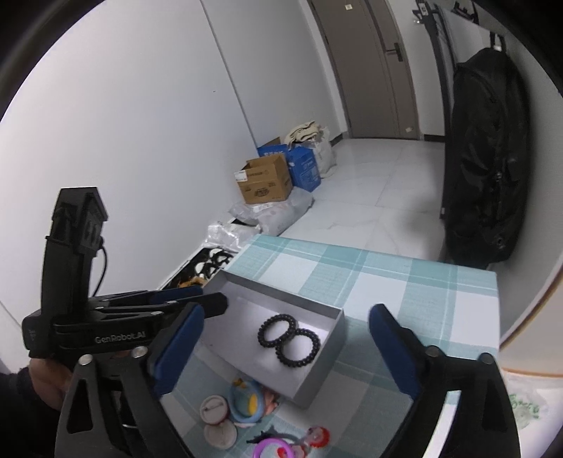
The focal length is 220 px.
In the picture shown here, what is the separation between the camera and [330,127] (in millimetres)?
2067

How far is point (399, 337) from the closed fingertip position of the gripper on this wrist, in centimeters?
7.1

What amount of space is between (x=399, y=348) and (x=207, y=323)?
11.38 inches

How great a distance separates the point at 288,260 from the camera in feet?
1.18

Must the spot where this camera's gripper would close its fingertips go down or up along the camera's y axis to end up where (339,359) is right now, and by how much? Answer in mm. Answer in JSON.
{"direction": "down", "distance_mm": 89}

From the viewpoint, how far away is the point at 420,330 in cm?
19.9

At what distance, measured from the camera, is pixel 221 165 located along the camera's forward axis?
114.9 centimetres

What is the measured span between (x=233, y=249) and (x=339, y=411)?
1009 millimetres

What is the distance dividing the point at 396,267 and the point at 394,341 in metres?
0.23

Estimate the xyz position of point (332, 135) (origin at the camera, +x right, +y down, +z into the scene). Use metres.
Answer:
(0.487, -1.186, 2.116)

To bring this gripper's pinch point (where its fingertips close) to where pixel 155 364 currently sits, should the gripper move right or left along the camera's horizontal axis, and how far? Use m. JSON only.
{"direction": "left", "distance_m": 0.048}

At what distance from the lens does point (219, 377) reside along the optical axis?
22.4cm

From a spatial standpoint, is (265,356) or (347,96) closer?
(265,356)

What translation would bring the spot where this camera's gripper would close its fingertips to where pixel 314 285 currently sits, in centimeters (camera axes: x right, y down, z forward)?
(3.7, 2.2, 17.8)

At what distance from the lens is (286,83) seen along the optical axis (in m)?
1.40

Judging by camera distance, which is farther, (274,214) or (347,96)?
(347,96)

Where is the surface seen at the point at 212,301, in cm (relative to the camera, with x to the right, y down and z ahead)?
(-5.9, 4.5, 16.1)

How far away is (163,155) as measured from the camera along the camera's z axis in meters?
0.86

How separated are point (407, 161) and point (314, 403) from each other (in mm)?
1798

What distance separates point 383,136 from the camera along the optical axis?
2.04 m

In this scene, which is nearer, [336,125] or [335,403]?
[335,403]

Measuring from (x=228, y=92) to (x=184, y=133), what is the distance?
1.329ft

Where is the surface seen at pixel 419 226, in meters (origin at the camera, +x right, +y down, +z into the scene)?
(0.638, -0.084, 0.905)

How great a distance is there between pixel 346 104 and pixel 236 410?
8.632 ft

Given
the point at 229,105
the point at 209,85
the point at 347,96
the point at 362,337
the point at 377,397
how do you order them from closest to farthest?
the point at 377,397 < the point at 362,337 < the point at 209,85 < the point at 229,105 < the point at 347,96

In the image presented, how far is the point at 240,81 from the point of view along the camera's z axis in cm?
107.4

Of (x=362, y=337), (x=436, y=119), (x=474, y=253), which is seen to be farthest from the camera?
(x=436, y=119)
